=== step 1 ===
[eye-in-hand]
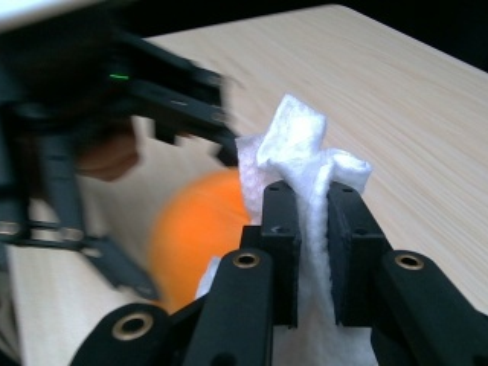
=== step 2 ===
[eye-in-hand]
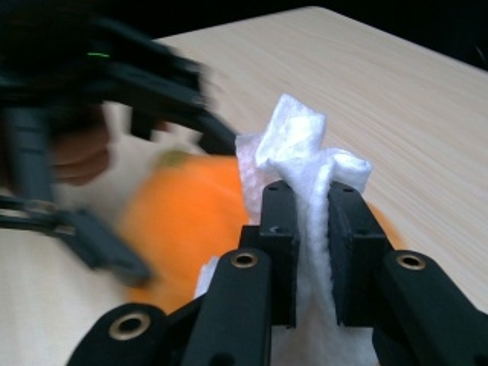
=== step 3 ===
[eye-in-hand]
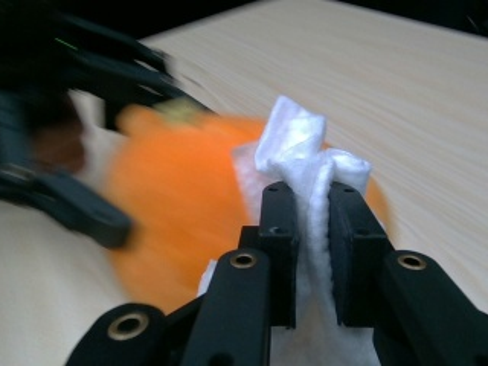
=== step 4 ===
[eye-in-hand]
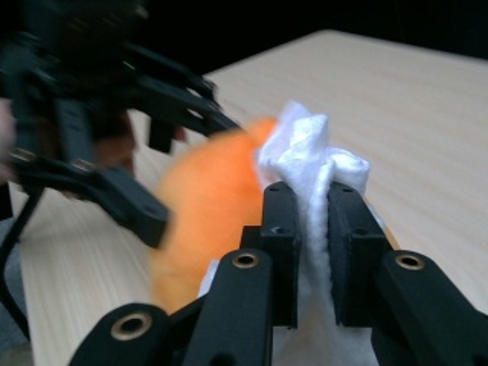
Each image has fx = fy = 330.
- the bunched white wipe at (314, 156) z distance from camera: 11.1 cm
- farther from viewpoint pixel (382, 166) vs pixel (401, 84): Pixel (401, 84)
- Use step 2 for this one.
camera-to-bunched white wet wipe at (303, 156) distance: 11.2 cm
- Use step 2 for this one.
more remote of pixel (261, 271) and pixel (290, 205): Pixel (290, 205)
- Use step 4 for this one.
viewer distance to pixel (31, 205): 31.8 cm
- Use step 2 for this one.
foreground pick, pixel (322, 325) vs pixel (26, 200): Pixel (322, 325)
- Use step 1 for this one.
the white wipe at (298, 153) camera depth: 11.0 cm
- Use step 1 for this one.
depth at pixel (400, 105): 38.9 cm
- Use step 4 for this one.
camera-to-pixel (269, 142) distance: 12.5 cm
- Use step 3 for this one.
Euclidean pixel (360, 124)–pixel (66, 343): 28.5 cm
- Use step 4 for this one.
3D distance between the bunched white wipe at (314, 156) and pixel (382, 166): 22.8 cm
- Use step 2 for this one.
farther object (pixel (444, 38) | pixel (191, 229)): Pixel (444, 38)
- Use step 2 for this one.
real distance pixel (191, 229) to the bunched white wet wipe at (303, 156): 4.8 cm
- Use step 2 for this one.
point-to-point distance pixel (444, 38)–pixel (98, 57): 161.7 cm
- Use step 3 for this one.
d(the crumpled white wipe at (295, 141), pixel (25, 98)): 13.0 cm
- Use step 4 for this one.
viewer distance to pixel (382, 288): 6.3 cm
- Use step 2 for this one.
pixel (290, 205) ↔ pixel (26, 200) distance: 10.1 cm
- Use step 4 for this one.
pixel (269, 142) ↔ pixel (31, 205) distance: 28.1 cm
